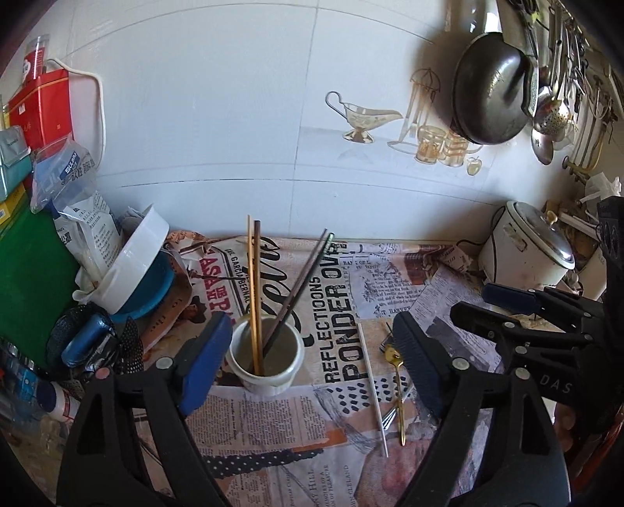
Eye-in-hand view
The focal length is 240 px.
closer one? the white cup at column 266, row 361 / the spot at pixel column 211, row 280 white cup at column 266, row 361
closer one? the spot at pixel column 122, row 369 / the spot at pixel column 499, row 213 spot at pixel column 122, row 369
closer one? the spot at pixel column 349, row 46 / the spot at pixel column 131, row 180 spot at pixel column 349, row 46
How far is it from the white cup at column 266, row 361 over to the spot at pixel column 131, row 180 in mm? 377
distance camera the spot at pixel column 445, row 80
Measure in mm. 283
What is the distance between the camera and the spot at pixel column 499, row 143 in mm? 326
